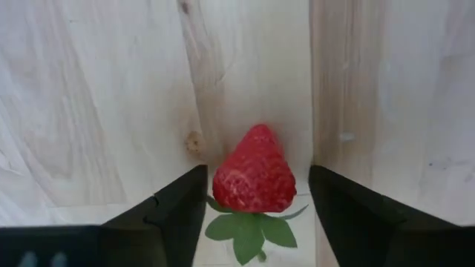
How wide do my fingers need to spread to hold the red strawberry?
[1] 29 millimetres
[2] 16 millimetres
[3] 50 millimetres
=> [1]
